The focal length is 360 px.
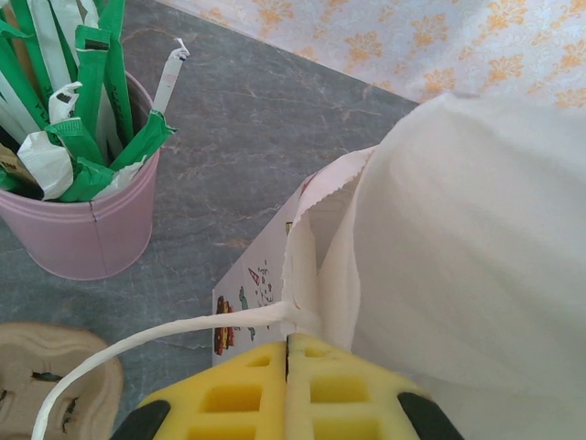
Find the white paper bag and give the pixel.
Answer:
(458, 228)

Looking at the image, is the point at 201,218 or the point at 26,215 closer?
the point at 26,215

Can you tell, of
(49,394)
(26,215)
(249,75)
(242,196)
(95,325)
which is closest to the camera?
(26,215)

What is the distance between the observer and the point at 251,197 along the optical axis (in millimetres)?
406

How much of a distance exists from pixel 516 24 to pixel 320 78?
0.27 m

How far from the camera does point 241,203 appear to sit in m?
0.40

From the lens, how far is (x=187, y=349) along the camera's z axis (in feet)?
1.05

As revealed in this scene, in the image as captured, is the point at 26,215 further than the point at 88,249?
No

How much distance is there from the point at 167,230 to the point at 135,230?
84 millimetres

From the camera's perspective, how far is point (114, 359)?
281 millimetres

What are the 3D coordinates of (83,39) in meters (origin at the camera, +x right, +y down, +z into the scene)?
(-0.092, -0.081, 0.160)

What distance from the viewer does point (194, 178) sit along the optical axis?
38.9 cm

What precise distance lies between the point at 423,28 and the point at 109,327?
536 mm

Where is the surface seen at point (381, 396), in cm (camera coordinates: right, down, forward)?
(1.6, 3.0, 6.2)

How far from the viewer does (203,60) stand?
45.8 centimetres

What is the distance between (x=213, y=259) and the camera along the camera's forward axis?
0.36 meters

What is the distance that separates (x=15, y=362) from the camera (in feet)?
0.84

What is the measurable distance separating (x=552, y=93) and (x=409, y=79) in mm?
234
